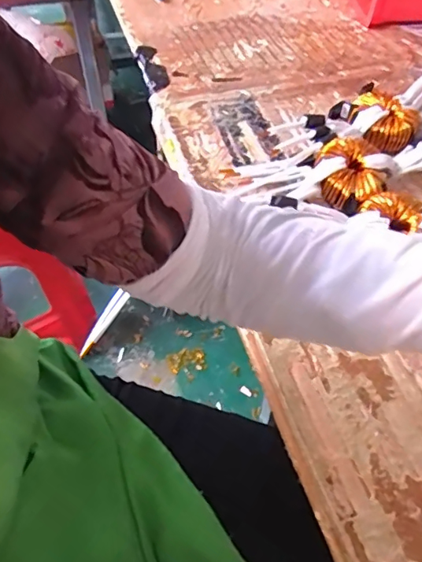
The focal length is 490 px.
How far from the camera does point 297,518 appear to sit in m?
0.525

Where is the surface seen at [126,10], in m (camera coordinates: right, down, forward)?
(-0.156, -0.498, 0.923)

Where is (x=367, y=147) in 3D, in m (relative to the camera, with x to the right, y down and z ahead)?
(0.192, -0.163, 0.605)

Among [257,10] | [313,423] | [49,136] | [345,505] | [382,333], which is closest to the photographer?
[49,136]

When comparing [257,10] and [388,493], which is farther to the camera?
[257,10]

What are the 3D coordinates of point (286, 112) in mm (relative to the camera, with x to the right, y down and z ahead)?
(112, -250, 736)

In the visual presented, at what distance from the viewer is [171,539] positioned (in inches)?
18.46

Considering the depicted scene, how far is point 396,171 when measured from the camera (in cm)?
60.1

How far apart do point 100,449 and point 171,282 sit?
0.733ft

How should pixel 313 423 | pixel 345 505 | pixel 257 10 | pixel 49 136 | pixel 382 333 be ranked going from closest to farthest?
1. pixel 49 136
2. pixel 382 333
3. pixel 345 505
4. pixel 313 423
5. pixel 257 10

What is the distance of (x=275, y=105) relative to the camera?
743 millimetres

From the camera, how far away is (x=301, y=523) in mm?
522

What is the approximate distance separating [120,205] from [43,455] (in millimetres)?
255

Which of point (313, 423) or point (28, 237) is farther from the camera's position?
point (313, 423)

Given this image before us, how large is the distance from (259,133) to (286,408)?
0.406 metres

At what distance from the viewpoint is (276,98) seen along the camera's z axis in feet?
2.461

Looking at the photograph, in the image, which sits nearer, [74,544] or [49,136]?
[49,136]

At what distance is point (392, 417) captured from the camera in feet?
1.478

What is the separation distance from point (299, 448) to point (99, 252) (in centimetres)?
27.2

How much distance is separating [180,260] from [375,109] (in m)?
0.483

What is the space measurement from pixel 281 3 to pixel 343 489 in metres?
0.887

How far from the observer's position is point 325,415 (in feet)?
1.479

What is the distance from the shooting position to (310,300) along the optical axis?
0.273m
